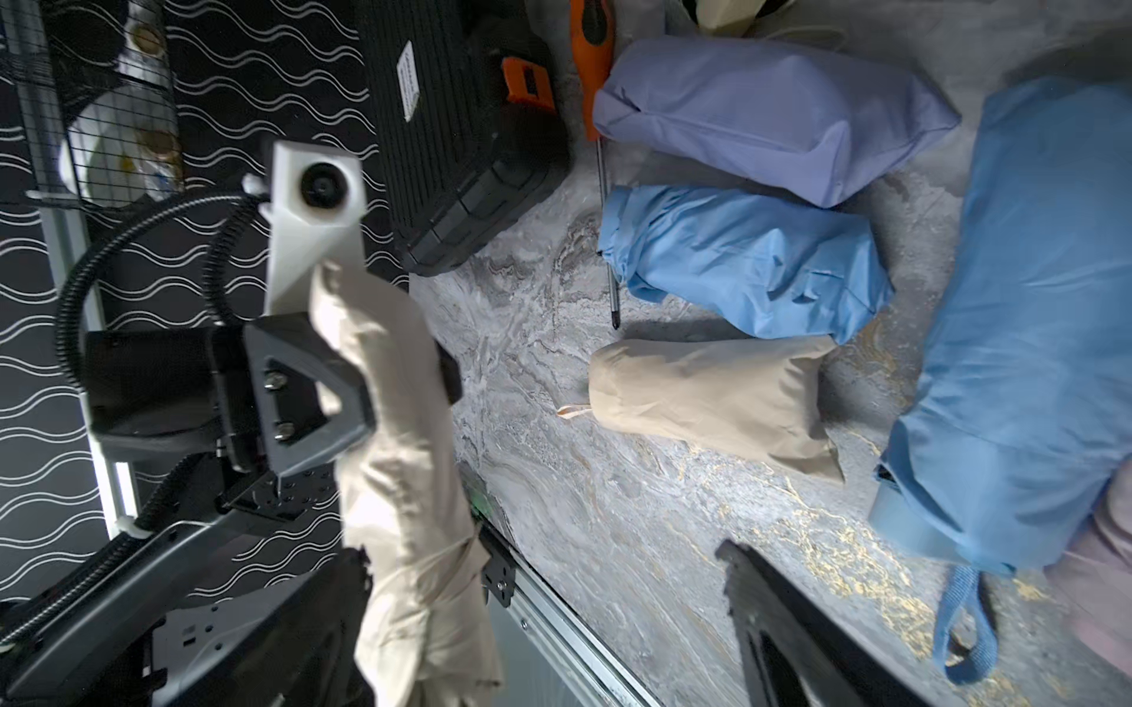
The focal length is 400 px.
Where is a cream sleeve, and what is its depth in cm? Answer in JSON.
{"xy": [711, 396], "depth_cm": 23.8}
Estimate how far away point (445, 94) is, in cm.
38.0
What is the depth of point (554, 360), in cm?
41.7
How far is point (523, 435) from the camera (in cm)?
47.2
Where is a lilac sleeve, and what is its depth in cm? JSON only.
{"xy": [765, 116], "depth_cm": 19.8}
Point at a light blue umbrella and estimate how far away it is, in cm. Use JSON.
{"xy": [1009, 307], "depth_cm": 14.5}
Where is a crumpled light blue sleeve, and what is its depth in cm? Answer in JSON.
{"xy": [734, 262], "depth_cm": 21.8}
